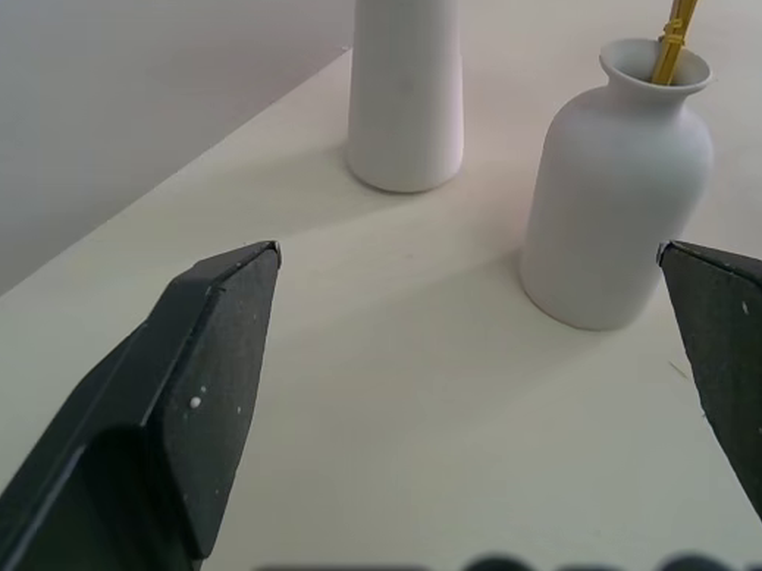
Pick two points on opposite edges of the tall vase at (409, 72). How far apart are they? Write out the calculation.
True size ≈ 7.1 cm
Edges: (351, 69), (461, 75)
Size in the image = √((461 - 351)² + (75 - 69)²) = 110 px
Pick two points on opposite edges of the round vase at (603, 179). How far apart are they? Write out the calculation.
True size ≈ 7.4 cm
Edges: (540, 158), (693, 209)
Size in the image = √((693 - 540)² + (209 - 158)²) = 161 px
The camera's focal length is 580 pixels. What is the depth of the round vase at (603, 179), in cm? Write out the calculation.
Distance = focal length × true size / size in the image = 580 × 7.4 / 161 = 26.7 cm
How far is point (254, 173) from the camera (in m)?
0.40
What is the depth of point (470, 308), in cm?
31.8
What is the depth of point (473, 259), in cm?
34.7
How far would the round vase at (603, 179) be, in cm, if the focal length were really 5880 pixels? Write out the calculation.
Distance = focal length × true size / size in the image = 5880 × 7.4 / 161 = 270.3 cm
